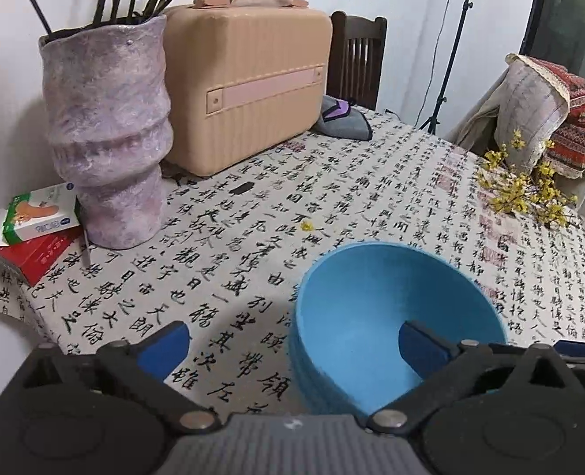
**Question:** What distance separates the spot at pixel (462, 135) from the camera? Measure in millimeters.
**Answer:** It's 1207mm away.

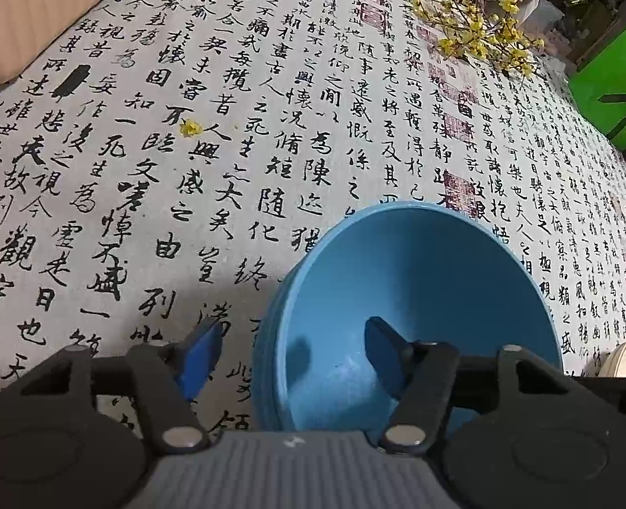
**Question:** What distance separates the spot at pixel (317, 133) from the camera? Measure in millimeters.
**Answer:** It's 305mm away.

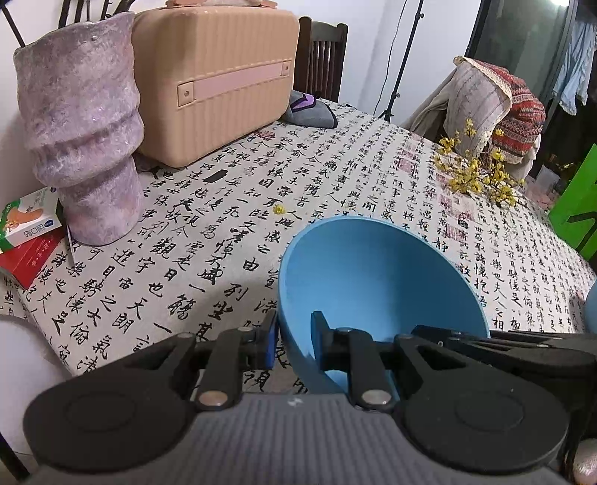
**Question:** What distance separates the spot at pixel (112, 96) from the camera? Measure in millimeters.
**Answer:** It's 179mm away.

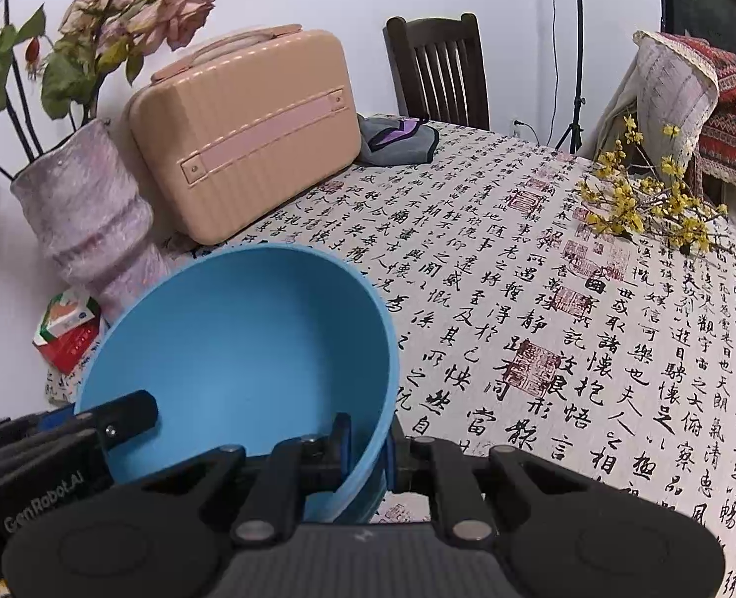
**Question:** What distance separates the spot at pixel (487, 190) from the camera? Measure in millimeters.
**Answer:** It's 489mm away.

